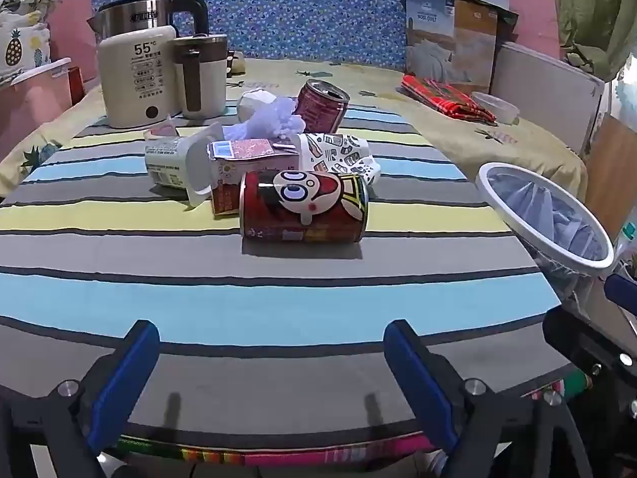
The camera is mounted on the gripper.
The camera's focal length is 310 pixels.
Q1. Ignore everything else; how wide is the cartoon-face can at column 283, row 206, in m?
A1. 0.047m.

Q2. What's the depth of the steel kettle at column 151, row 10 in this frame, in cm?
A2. 34.8cm.

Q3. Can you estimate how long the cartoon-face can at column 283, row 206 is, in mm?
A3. 82mm.

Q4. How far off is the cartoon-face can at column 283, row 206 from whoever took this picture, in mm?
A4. 195mm.

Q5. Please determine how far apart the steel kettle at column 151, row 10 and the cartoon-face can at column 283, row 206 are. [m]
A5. 0.405m.

